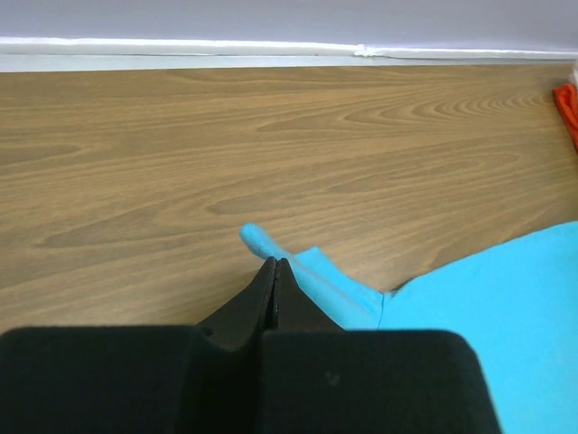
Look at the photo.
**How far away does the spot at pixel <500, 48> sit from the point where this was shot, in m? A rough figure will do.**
0.50 m, roughly.

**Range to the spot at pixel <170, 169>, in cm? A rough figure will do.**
About 29 cm from the camera.

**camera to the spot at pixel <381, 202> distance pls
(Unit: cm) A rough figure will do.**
Somewhere near 35 cm.

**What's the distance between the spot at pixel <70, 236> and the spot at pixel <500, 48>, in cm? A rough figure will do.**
I get 58 cm.

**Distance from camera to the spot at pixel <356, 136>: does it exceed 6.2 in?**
Yes

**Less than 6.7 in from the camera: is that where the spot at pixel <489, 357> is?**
No

